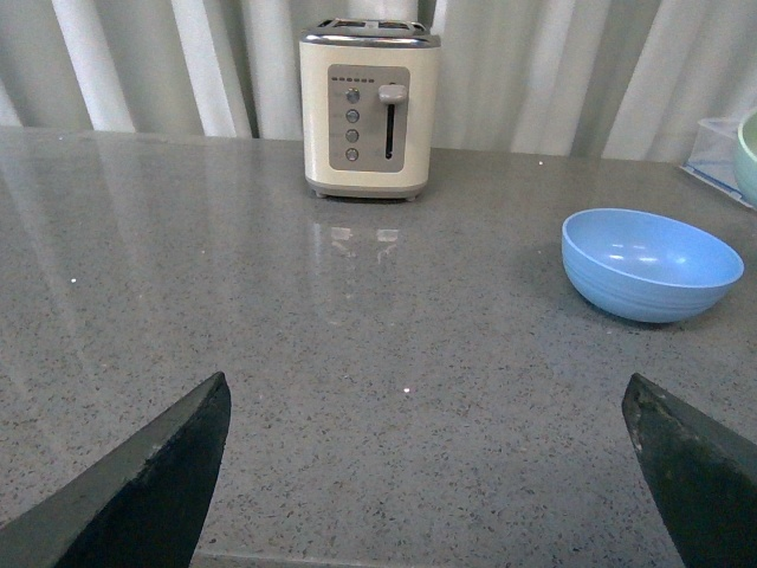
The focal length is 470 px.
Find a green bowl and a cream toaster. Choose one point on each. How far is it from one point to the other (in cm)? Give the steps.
Green bowl: pixel (745, 160), depth ≈ 34.5 cm
Cream toaster: pixel (369, 71), depth ≈ 47.4 cm
Difference across the image ≈ 30.7 cm
Depth difference = 47.4 − 34.5 = 12.9 cm
Distance = √(difference across the image² + depth difference²) = √(30.7² + 12.9²) = 33.3 cm
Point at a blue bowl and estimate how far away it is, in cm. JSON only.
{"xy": [647, 266], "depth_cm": 42.3}
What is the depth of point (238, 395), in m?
0.292
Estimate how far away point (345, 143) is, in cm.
51.8
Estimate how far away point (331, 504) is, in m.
0.232
